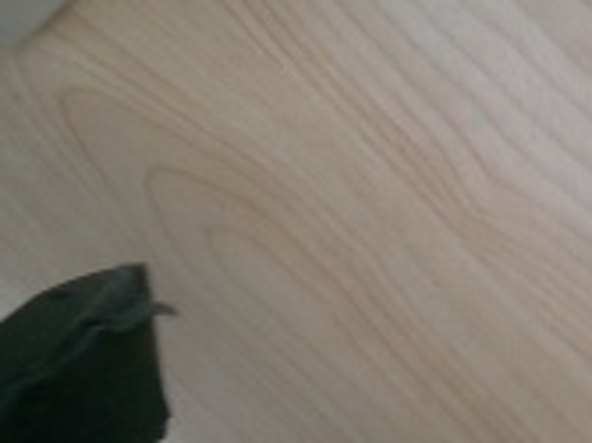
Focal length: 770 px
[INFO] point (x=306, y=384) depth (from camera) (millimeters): 210
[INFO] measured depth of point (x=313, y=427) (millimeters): 211
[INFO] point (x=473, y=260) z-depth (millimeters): 205
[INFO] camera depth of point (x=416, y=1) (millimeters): 204
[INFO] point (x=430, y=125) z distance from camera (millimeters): 205
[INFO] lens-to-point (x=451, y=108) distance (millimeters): 204
